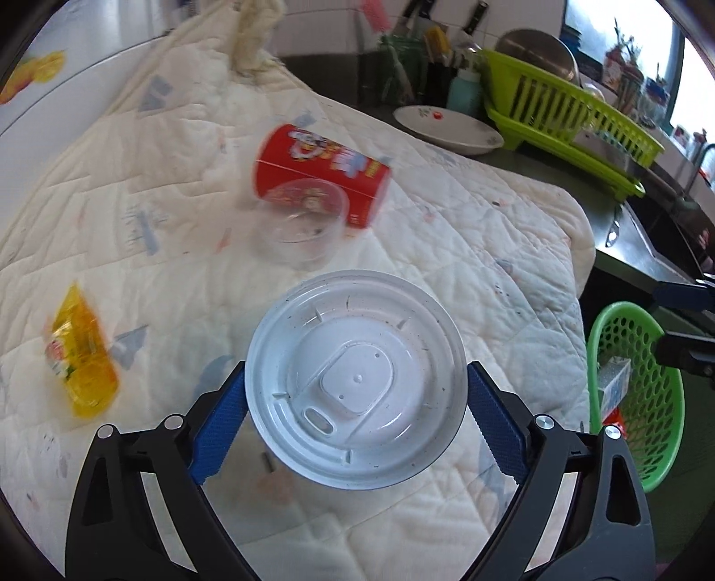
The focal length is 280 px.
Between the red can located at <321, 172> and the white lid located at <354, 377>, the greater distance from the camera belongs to the red can.
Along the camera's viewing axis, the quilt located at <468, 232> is 24.4 centimetres out.
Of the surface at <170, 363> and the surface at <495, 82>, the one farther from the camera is the surface at <495, 82>.
